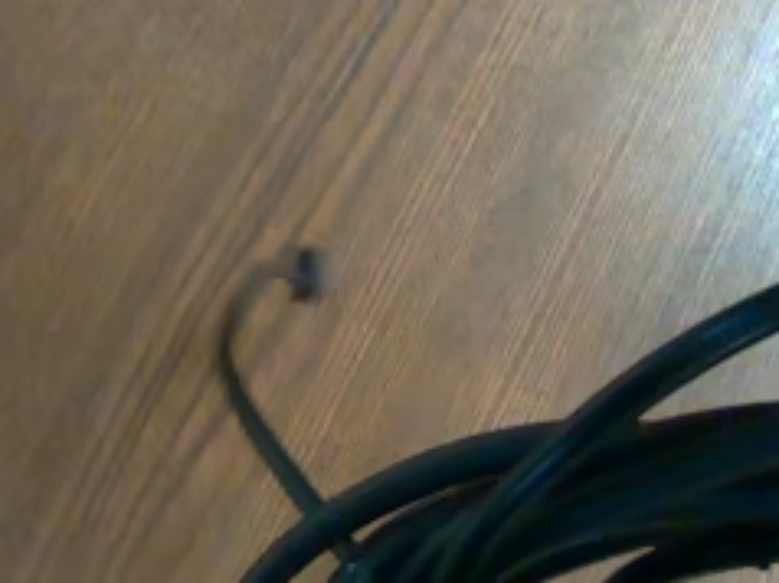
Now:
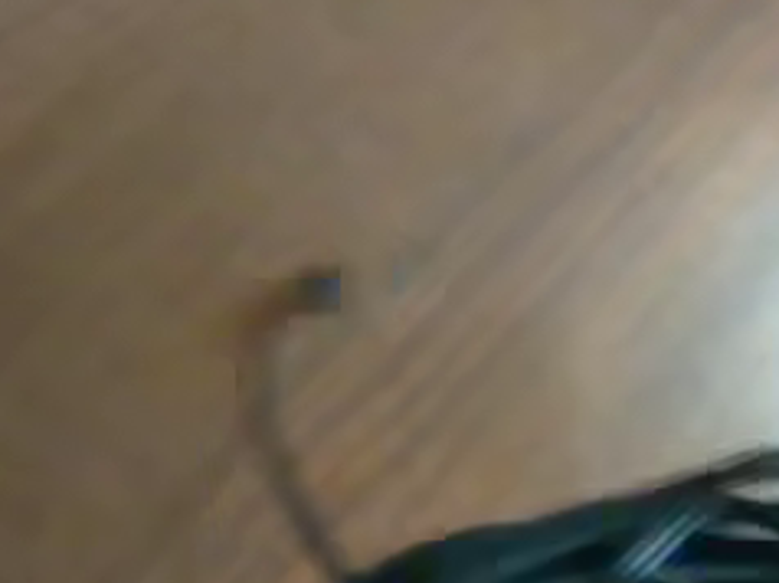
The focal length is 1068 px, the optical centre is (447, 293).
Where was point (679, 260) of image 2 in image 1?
[511, 66]
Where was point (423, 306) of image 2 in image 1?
[258, 178]
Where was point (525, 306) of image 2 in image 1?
[363, 152]
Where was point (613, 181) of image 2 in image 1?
[425, 3]
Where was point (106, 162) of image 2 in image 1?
out of view
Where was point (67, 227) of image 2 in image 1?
out of view
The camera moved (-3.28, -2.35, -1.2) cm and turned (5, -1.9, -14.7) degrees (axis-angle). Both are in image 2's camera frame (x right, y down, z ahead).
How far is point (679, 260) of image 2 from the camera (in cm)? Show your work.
Same point in image 1: (511, 66)
Lens distortion: small
Without the rotation = (511, 66) rotated by (-5, 1.9, 14.7) degrees = (588, 188)
Parallax in x = 588 - 679 = -91 px
Pixels from centre = 588 - 447 = 141 px
Depth = (focal length · move right - pixels from centre · move ahead) / parallax = (1068 · (-3.28) - 141 · (-1.2)) / (-91) = (-3503.04 - (-169.2)) / (-91) = -3333.84 / (-91) = 36.6 cm
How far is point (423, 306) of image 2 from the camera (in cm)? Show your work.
Same point in image 1: (258, 178)
Lens distortion: small
Without the rotation = (258, 178) rotated by (-5, 1.9, 14.7) degrees = (318, 232)
Parallax in x = 318 - 423 = -105 px
Pixels from centre = 318 - 447 = -129 px
Depth = (focal length · move right - pixels from centre · move ahead) / parallax = (1068 · (-3.28) - (-129) · (-1.2)) / (-105) = (-3503.04 - 154.8) / (-105) = -3657.84 / (-105) = 34.8 cm
